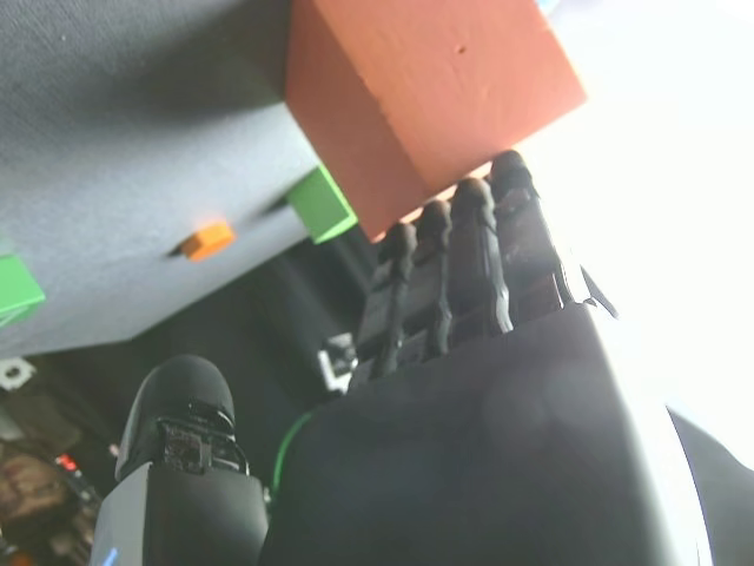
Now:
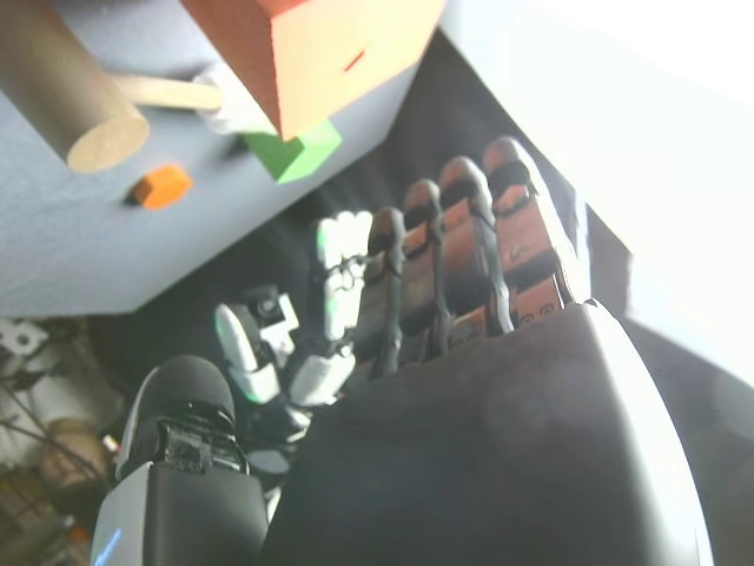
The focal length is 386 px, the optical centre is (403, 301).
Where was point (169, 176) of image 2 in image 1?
[217, 232]
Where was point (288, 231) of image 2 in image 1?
[292, 266]
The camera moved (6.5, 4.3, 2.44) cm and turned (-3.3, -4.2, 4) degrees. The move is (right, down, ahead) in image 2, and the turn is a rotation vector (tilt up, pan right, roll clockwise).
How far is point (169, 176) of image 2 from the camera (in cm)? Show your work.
Match in image 1: (217, 232)
Lens distortion: small
Without the rotation = (217, 232) rotated by (3.3, 4.2, -4) degrees = (244, 223)
Disparity in x = 244 - 169 = 75 px
Pixels from centre = 244 - 403 = -159 px
Depth = (focal length * move right - pixels from centre * move ahead) / disparity = (386 * 6.5 - (-159) * 2.44) / 75 = (2509 - (-387.96)) / 75 = 2896.96 / 75 = 38.6 cm
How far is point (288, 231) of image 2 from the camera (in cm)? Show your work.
Match in image 1: (292, 266)
Lens distortion: small
Without the rotation = (292, 266) rotated by (3.3, 4.2, -4) degrees = (319, 251)
Disparity in x = 319 - 288 = 31 px
Pixels from centre = 319 - 403 = -84 px
Depth = (focal length * move right - pixels from centre * move ahead) / disparity = (386 * 6.5 - (-84) * 2.44) / 31 = (2509 - (-204.96)) / 31 = 2713.96 / 31 = 87.5 cm
